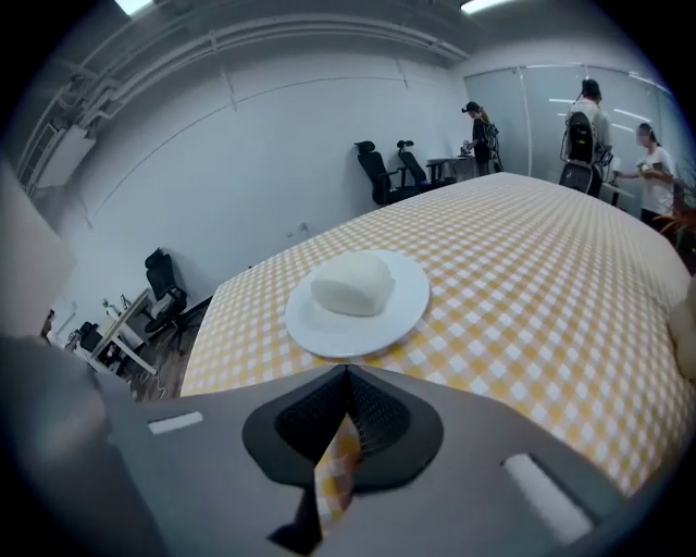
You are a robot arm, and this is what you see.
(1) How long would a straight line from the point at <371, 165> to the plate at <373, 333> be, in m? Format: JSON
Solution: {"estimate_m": 2.31}
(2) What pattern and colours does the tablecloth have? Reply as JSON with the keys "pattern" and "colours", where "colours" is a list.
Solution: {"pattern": "checkered", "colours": ["yellow", "white"]}
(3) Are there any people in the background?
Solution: Yes, there are people standing in the background.
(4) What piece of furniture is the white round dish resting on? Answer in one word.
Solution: Table
